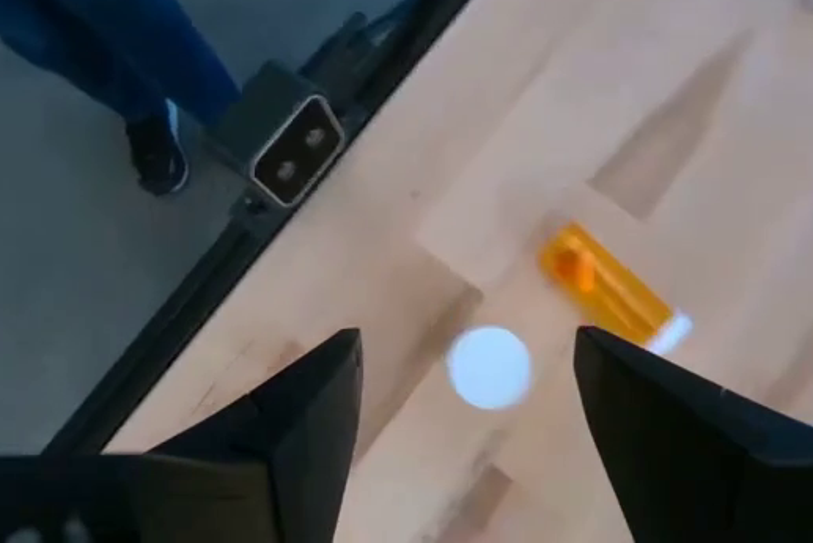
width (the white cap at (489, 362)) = 27 millimetres
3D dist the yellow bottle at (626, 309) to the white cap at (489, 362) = 76 millimetres
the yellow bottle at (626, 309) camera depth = 206 millimetres
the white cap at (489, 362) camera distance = 162 millimetres
